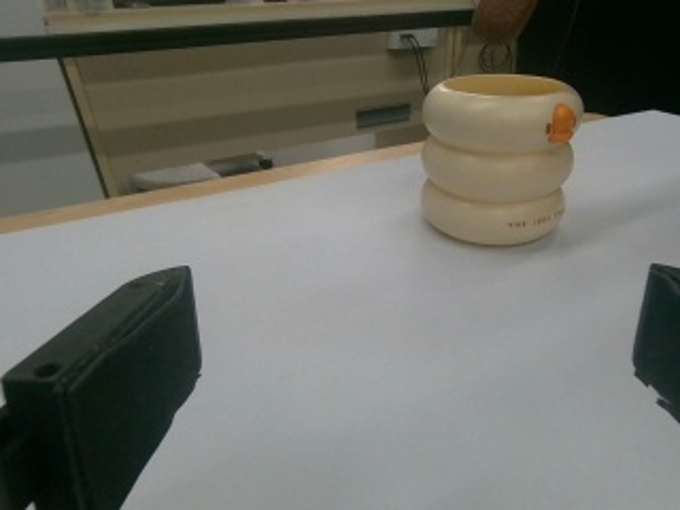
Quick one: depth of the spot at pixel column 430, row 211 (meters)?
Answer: I'd estimate 0.321 m.
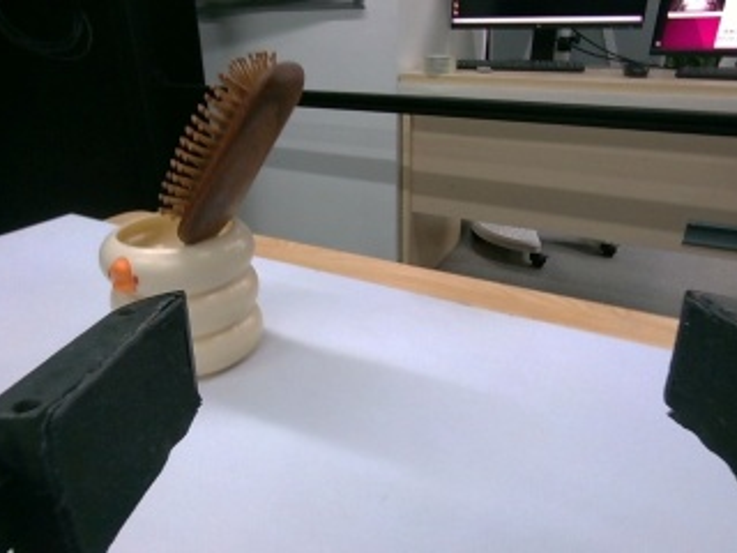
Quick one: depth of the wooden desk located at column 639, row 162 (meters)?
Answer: I'd estimate 1.245 m.
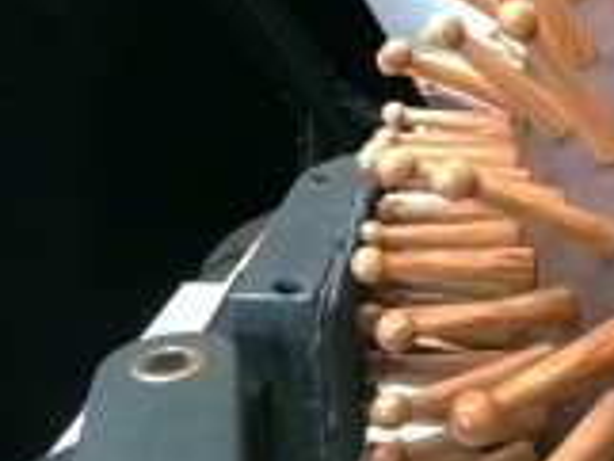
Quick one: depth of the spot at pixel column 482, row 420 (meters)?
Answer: I'd estimate 0.073 m.
